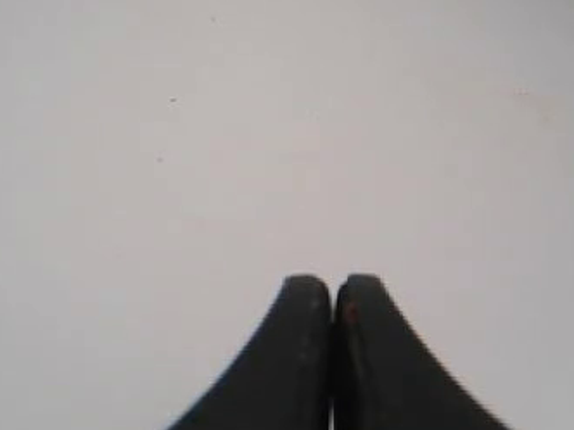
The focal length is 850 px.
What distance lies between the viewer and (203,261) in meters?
0.39

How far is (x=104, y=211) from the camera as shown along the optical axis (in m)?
0.42

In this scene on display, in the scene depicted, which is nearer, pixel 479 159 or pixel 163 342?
pixel 163 342

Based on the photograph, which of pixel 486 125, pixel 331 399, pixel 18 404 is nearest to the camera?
pixel 331 399

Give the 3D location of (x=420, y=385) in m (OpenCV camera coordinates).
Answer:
(0.013, 0.017, 0.087)

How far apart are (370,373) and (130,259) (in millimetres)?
314

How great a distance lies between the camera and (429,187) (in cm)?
43.2

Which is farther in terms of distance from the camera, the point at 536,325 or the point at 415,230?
the point at 415,230

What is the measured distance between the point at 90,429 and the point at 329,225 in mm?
147

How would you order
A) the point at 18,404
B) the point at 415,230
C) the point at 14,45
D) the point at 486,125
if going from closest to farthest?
the point at 18,404
the point at 415,230
the point at 486,125
the point at 14,45

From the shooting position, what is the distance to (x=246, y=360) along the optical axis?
3.66 inches

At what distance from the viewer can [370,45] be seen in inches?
22.21

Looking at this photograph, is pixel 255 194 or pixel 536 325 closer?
pixel 536 325

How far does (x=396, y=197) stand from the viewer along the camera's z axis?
1.397ft

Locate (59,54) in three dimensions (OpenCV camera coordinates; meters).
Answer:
(-0.149, -0.106, 0.561)

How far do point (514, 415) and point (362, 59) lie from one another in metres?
0.29

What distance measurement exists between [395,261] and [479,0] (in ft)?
1.01

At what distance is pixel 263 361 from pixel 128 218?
334mm

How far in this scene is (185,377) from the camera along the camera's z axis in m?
0.34

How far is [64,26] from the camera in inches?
23.46

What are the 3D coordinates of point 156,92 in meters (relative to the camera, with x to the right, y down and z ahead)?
(-0.080, -0.075, 0.518)

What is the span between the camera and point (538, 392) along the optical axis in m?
0.33

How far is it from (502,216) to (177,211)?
0.520ft
